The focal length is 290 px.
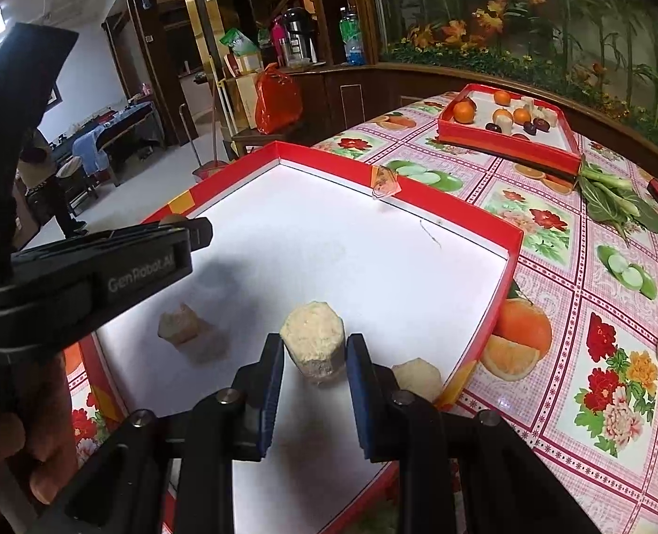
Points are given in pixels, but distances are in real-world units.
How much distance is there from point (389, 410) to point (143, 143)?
4.262 metres

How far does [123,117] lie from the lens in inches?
96.51

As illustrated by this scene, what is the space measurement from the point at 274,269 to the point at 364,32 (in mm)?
1369

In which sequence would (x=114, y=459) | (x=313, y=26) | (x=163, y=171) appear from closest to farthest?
(x=114, y=459) < (x=313, y=26) < (x=163, y=171)

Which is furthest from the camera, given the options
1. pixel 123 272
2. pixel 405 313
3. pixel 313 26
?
pixel 313 26

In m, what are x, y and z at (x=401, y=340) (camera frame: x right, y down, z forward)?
(0.041, 0.041, 0.154)

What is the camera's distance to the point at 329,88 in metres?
1.218

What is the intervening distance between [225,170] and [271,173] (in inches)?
2.10

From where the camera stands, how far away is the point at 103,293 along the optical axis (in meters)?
0.057

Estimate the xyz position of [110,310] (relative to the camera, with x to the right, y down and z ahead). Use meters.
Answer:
(-0.057, 0.011, 0.059)

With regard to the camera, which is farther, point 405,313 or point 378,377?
point 405,313

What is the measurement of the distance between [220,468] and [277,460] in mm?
83

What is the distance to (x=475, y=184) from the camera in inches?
10.40

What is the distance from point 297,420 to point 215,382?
0.051 m

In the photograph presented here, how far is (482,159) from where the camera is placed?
302mm

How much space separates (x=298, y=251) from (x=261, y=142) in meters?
1.287

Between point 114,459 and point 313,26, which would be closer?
point 114,459

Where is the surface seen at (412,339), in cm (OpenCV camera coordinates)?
(4.7, 4.0, 15.4)

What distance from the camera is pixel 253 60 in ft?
4.601

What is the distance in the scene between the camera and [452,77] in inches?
36.73

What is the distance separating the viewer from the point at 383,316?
0.548 ft

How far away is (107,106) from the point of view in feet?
9.840

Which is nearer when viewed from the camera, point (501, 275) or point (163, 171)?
point (501, 275)
